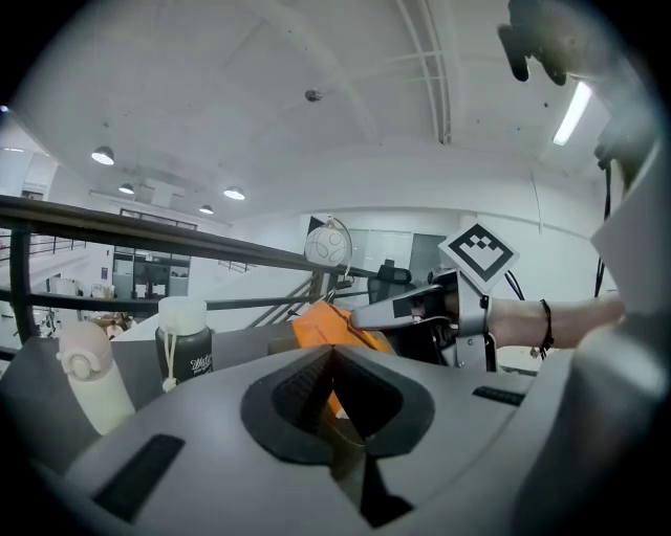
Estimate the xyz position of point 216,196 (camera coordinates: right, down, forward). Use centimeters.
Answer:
(-387.2, -240.9, 436.1)

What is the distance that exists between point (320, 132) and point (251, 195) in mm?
2995

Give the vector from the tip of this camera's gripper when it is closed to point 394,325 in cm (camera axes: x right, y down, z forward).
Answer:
(5.5, 0.5, 3.9)

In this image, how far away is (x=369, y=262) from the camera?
4407 millimetres

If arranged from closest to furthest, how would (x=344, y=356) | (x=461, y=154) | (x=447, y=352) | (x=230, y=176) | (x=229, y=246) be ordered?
(x=344, y=356) → (x=447, y=352) → (x=229, y=246) → (x=461, y=154) → (x=230, y=176)

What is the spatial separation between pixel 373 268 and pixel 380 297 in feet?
9.680

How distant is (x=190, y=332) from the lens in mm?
153

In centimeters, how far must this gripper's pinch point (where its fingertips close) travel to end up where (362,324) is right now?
7.1

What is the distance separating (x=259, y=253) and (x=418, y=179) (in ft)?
8.862

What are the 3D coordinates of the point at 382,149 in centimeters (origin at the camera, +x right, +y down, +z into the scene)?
(94.6, -224.4, 250.1)

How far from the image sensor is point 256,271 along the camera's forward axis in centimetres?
228.3

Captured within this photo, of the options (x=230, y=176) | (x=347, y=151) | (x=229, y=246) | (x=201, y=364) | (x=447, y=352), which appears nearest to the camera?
(x=447, y=352)

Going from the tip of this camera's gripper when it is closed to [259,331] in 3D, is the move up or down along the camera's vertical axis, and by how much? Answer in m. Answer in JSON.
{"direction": "down", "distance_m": 0.148}

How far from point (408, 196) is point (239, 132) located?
3.480 metres

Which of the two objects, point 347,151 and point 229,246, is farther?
point 347,151

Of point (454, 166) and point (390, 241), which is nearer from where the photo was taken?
point (454, 166)

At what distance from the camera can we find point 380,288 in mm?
1492

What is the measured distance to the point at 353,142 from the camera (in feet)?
8.726

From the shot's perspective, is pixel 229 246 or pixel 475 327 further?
pixel 229 246

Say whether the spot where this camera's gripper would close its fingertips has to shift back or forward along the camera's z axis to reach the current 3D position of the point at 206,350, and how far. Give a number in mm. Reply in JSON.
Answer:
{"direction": "forward", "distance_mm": 57}

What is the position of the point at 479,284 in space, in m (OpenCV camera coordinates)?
(0.120, 0.013, 0.101)

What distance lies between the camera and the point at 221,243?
0.437 m

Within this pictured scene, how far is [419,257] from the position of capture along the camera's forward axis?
11.995 feet

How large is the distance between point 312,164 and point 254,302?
371.9 centimetres

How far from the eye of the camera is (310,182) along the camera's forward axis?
10.870 feet

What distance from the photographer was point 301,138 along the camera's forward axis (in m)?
2.679

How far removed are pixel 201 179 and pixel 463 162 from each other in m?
6.266
